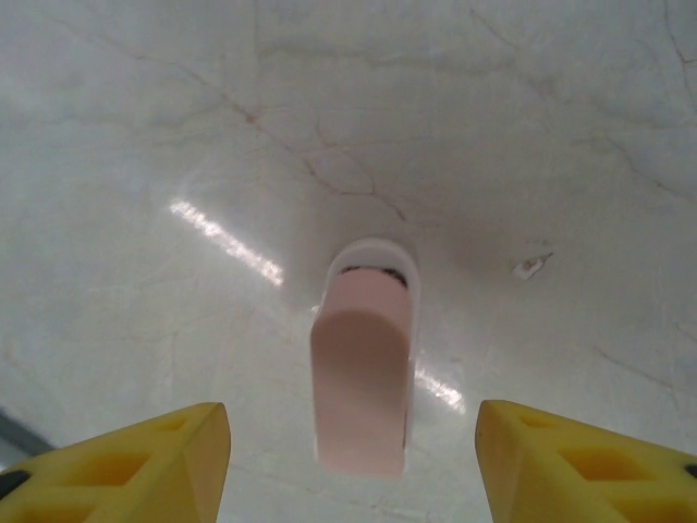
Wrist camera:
how far away is the spot at pixel 284,208 from the stapler at 362,381
Tell me briefly.
Roughly 5.7 cm.
whether the spot at pixel 230,296 is farther from the viewer than the stapler at 362,381
(Y/N)
Y.
the depth at the spot at pixel 441,110? Answer in a sentence.
Its depth is about 11.2 cm.
From the camera, how far is the spot at pixel 391,469? Tell me briefly.
10.7 cm or so.
Estimate depth: the spot at pixel 608,294. Tell me briefly.
Estimated at 12.0 cm.
From where this photo was taken, how far away is the spot at pixel 187,278? Answer in a sentence.
I'd say 13.7 cm.
the depth at the spot at pixel 284,208? Tell me briefly.
Depth: 12.6 cm.
Can you tell how far the spot at pixel 554,275 is from the camera? Answer in a sentence.
Its depth is about 12.1 cm.
